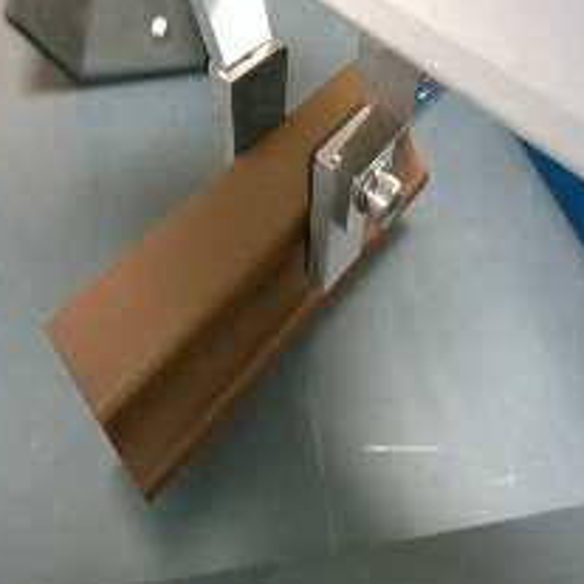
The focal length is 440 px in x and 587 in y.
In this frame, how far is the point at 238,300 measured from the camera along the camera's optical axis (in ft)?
0.414

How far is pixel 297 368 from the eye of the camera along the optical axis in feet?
0.584

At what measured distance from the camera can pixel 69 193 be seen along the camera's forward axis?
214mm

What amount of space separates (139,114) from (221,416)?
160mm

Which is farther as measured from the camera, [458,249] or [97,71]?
[97,71]

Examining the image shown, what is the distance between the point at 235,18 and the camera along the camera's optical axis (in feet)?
0.442

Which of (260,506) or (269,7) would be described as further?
(269,7)

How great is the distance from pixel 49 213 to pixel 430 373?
18.4 centimetres

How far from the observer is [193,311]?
11.8 cm

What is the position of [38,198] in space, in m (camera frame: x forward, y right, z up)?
(0.211, -0.126, 0.035)

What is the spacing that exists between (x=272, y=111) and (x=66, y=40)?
166 millimetres

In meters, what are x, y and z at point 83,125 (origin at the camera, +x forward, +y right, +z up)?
(0.236, -0.114, 0.068)

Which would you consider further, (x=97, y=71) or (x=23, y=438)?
(x=97, y=71)

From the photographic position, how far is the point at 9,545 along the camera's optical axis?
142 millimetres

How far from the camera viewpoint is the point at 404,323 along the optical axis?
0.190 meters

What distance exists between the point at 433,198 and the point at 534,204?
5.1cm

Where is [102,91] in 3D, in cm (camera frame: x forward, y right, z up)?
(24.9, -10.9, 8.6)

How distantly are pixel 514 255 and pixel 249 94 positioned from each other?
140 mm

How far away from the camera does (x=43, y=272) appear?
0.192 m

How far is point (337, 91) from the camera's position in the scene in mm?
162

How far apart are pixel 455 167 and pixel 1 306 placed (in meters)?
0.223

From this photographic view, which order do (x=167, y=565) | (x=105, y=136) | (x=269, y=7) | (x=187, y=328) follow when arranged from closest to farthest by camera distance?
1. (x=187, y=328)
2. (x=167, y=565)
3. (x=105, y=136)
4. (x=269, y=7)

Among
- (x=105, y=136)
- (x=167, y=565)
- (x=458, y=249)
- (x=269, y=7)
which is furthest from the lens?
(x=269, y=7)
